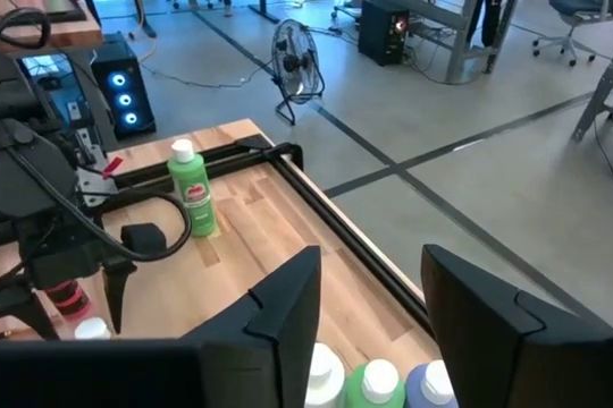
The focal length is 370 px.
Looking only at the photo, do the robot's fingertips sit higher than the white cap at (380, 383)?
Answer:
yes
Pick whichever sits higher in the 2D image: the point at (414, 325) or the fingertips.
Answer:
the fingertips
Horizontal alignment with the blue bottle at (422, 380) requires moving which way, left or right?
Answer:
right
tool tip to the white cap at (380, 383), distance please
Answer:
21.8 cm
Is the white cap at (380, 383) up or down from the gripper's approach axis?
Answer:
down
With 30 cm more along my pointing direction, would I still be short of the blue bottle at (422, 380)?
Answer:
no
